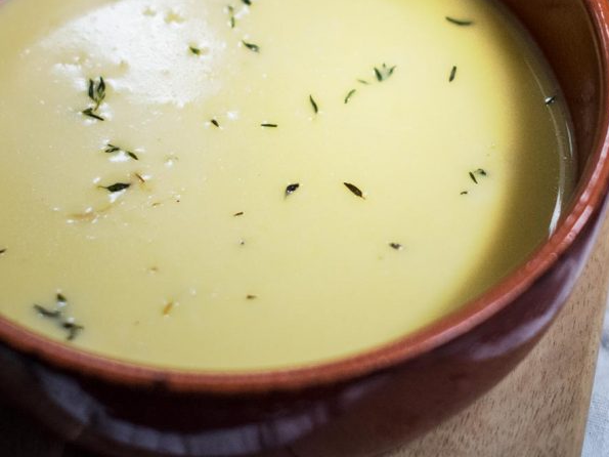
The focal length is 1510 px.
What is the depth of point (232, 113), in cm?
41.7
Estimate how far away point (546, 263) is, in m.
0.342
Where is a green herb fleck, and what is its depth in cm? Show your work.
Location: (57, 317)
Edges: (34, 303), (78, 333)
Size in the image = √((78 − 34)² + (333 − 303)²) = 53 px
True size ≈ 1.3 cm
Distance from the camera = focal length × true size / size in the image = 1510 × 1.3 / 53 = 37.0 cm
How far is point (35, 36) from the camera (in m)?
0.439
